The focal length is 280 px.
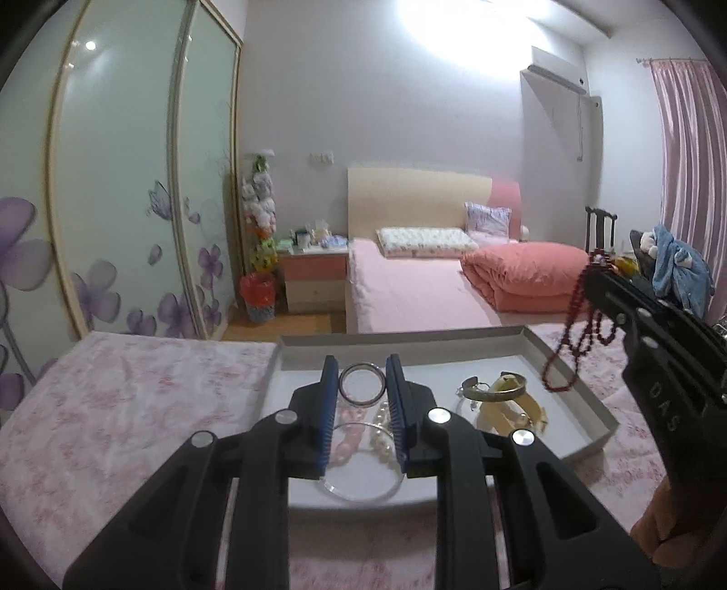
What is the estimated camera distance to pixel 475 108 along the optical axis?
1808 mm

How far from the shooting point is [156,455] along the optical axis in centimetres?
17.3

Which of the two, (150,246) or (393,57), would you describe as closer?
(150,246)

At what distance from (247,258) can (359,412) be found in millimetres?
2091

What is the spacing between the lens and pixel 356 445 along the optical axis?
21.4 centimetres

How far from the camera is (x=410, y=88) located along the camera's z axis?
1732mm

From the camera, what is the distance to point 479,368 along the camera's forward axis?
1.023 ft

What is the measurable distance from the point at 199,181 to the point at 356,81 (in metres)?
1.384

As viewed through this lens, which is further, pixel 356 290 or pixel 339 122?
pixel 339 122

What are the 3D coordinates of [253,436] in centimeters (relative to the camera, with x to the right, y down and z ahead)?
(-3.0, 3.9, 6.6)

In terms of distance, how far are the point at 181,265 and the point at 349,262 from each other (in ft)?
3.472

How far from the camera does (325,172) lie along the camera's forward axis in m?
1.961

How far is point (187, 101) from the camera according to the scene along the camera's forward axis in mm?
1024

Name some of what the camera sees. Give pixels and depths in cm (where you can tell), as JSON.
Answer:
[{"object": "pink floral bedspread", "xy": [127, 409]}, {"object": "clear bangle", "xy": [359, 493]}, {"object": "pearl bracelet", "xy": [380, 422]}, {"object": "shallow grey tray", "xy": [595, 425]}, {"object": "pink chain bracelet", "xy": [348, 443]}, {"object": "folded pink quilt", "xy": [523, 277], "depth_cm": 102.3}]

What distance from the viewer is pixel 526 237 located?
2129mm

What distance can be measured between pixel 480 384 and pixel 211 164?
1.899m

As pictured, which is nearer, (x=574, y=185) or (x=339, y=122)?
(x=339, y=122)

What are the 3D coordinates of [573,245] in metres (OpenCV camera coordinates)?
(2.245, -0.542, 2.327)
